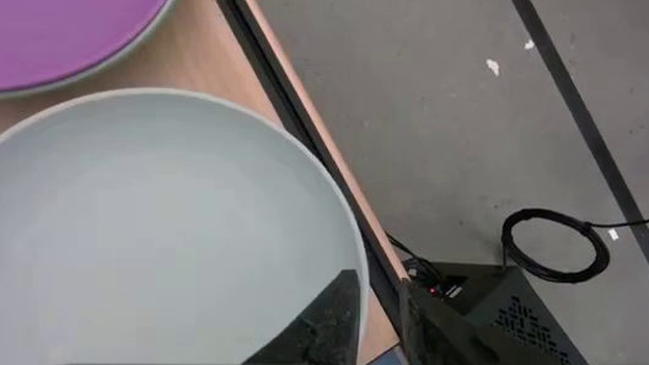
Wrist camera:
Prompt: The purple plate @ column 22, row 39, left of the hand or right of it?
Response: Left, judging by the image.

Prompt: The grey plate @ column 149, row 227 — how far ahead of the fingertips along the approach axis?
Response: Approx. 101 millimeters.

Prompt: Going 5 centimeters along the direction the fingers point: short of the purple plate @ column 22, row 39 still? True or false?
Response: True

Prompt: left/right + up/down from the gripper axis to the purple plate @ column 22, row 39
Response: The gripper should go 167 millimeters left and 69 millimeters up.

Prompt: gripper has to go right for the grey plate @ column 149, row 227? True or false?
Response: False

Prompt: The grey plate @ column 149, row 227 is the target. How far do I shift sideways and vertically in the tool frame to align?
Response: To center the grey plate @ column 149, row 227 on the tool axis, the gripper moves 110 millimeters left and 25 millimeters down.

